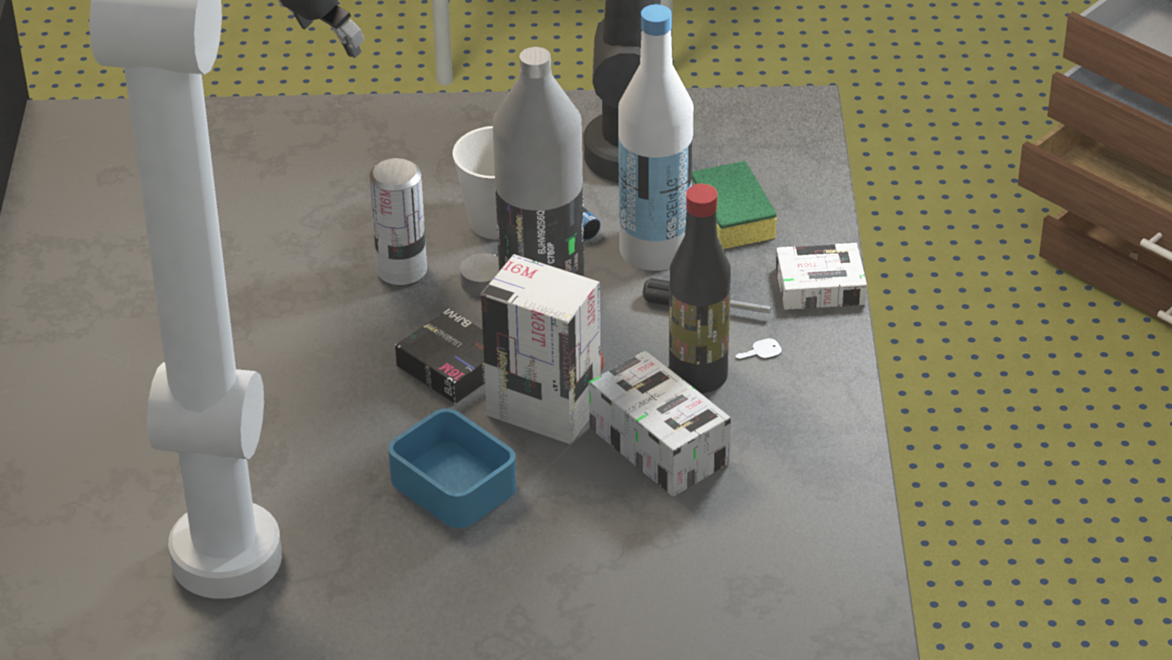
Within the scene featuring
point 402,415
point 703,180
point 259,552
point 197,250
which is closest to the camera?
point 197,250

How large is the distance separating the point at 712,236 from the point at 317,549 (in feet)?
1.580

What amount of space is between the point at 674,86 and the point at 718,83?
1.978m

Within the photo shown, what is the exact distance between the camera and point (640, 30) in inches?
114.29

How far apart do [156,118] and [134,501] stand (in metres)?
0.550

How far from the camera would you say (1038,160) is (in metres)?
4.116

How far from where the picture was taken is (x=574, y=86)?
4.735 m

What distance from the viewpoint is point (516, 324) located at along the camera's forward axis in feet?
8.626

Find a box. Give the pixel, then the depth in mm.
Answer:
[444,356], 2755 mm

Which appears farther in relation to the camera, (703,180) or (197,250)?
(703,180)

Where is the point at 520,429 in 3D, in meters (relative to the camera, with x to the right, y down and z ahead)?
(-0.065, 0.098, 2.716)

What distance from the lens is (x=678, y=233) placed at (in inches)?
113.24

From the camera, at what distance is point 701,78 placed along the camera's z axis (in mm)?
4749

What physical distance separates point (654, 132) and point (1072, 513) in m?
1.392

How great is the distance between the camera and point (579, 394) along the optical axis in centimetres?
268.0

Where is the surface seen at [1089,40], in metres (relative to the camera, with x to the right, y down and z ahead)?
(0.741, -0.426, 4.039)

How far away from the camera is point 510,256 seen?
278.4cm

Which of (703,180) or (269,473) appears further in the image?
(703,180)
